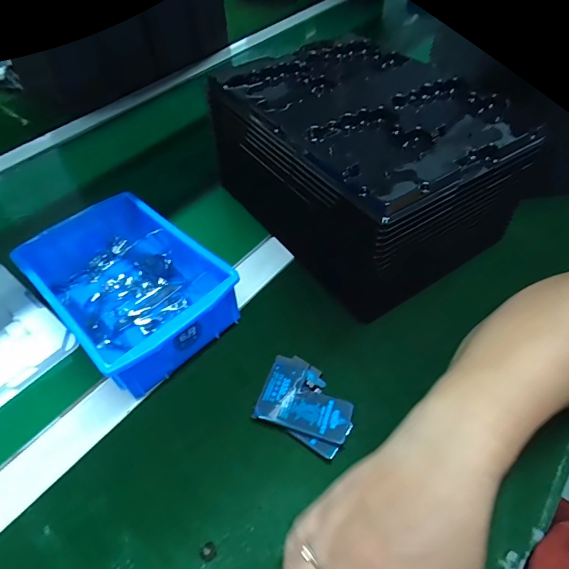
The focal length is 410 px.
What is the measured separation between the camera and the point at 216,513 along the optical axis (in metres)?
0.30

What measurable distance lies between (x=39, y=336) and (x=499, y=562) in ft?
1.36

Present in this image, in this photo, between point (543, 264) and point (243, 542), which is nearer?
point (243, 542)

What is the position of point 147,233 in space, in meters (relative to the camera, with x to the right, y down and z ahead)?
(-0.159, -0.059, 0.482)

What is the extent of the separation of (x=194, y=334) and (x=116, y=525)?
0.494 feet

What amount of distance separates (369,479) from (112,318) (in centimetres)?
28.6

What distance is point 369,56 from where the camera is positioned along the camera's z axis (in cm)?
49.8

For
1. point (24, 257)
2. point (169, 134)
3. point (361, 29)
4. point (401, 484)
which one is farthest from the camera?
point (361, 29)

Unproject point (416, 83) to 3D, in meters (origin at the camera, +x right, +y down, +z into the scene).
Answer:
(0.132, -0.201, 0.416)

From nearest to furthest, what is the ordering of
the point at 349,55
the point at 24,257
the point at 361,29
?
1. the point at 24,257
2. the point at 349,55
3. the point at 361,29

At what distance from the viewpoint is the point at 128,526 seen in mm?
296

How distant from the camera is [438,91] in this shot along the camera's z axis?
440mm

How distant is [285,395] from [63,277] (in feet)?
0.91

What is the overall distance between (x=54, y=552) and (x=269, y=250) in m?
0.33

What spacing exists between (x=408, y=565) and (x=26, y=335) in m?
0.38

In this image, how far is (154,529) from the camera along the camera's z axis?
294 millimetres

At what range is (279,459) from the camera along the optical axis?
1.068 ft

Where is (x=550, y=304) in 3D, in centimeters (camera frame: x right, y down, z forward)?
(18.8, 1.4, 29.4)

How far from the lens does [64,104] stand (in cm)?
70.0

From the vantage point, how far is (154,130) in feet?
2.14

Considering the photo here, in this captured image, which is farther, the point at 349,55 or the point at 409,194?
the point at 349,55

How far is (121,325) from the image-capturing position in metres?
0.40

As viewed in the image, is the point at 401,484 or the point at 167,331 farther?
the point at 167,331
